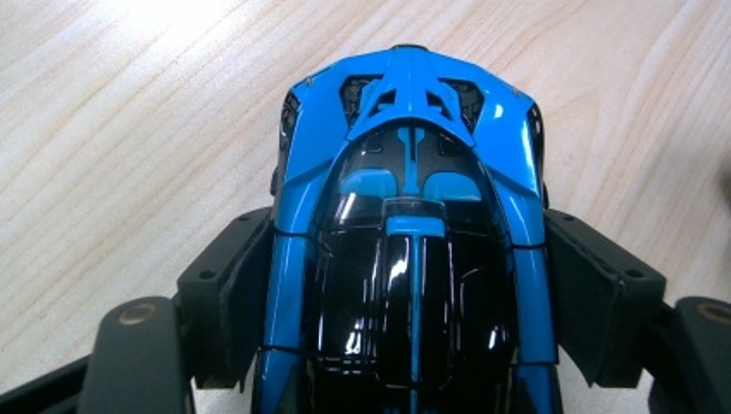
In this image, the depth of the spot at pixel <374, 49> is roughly 13 centimetres.
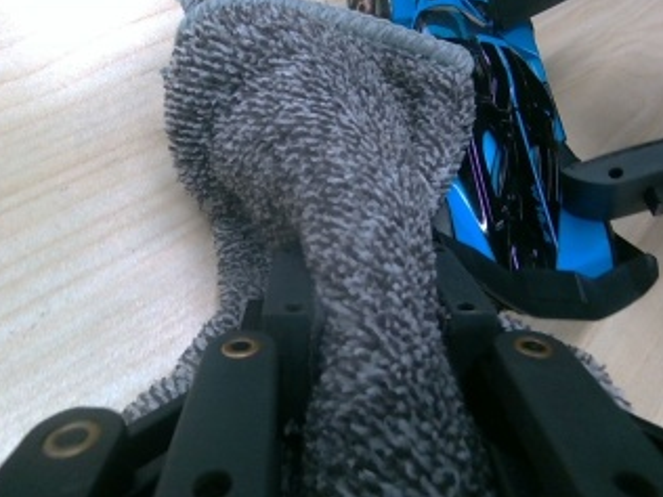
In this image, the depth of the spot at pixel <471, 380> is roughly 7 centimetres.
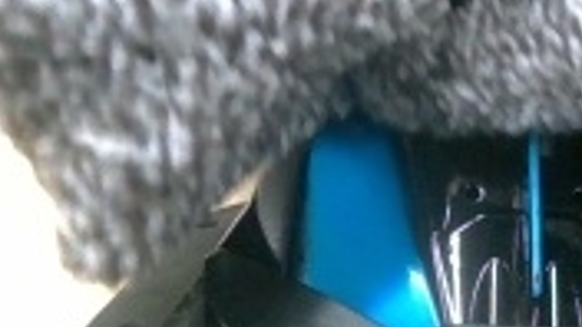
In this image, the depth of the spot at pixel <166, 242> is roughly 6 centimetres.
